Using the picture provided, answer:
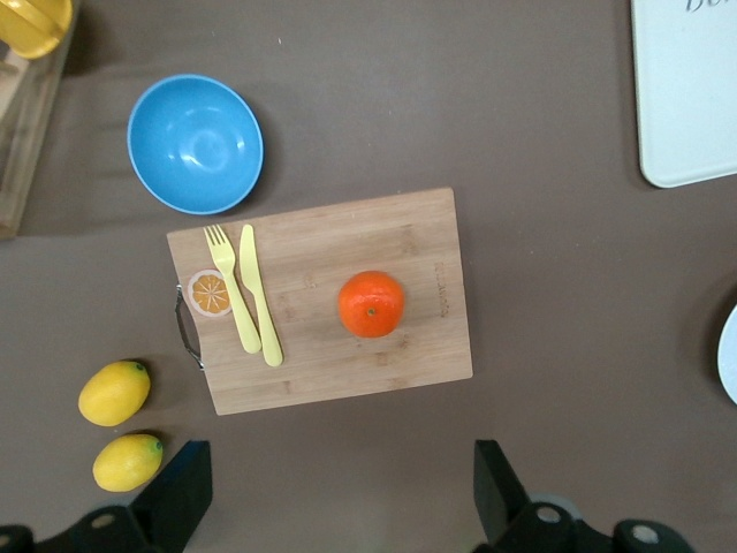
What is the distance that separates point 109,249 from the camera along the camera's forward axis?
520 millimetres

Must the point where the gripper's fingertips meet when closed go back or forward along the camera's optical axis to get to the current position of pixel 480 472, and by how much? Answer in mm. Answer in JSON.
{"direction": "back", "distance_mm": 23}

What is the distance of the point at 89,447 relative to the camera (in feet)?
1.911

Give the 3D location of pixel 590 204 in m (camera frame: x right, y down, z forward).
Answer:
(0.256, -0.090, 0.521)

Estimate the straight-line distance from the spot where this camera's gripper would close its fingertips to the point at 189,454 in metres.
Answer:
0.054

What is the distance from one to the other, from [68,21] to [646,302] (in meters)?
0.686

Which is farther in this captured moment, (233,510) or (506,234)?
(233,510)

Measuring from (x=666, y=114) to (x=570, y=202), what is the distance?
0.454ft

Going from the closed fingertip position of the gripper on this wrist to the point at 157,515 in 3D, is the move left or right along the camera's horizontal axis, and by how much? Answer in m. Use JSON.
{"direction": "left", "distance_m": 0.046}

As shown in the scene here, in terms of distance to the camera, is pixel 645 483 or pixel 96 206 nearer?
pixel 96 206

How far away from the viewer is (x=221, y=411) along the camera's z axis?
0.564 metres

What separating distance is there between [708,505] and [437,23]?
0.736m

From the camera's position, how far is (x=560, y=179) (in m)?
0.513

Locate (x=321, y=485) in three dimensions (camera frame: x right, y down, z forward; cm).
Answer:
(-6.9, 27.8, 60.6)

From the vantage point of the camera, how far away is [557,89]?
0.489 meters

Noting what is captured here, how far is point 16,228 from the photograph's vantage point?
502mm

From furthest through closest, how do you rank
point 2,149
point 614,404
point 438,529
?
point 438,529 > point 614,404 > point 2,149

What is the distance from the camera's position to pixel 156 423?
578 mm

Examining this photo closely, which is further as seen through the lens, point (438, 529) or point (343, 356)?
point (438, 529)

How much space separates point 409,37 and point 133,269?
40.9 centimetres

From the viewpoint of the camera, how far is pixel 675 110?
1.627 feet

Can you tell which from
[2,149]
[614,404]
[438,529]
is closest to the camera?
[2,149]

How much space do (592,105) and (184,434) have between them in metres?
0.639

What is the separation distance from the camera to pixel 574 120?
49.7cm

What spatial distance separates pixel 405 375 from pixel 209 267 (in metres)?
0.268

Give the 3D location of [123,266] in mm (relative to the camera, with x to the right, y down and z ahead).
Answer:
(-294, -17, 525)

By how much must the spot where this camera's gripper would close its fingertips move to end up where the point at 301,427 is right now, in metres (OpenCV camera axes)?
(-0.083, 0.130, 0.419)
